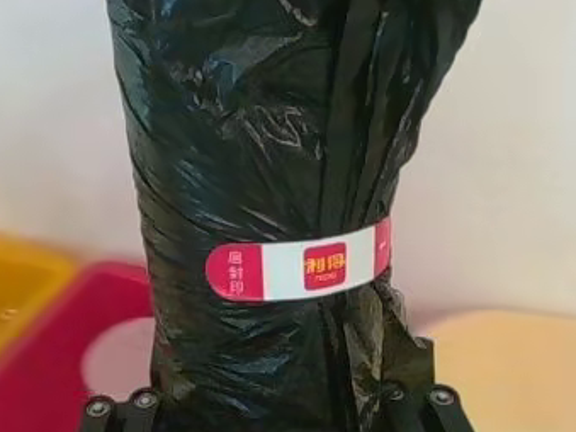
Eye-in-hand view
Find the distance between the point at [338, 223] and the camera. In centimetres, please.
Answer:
approximately 10.8 cm
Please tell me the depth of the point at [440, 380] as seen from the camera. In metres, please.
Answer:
approximately 0.318 m
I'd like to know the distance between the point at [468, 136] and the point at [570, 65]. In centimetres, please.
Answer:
approximately 4.8 cm
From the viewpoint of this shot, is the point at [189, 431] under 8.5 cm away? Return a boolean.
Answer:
false
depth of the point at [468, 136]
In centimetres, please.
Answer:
approximately 28.0 cm
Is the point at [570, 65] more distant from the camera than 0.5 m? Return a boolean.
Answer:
false
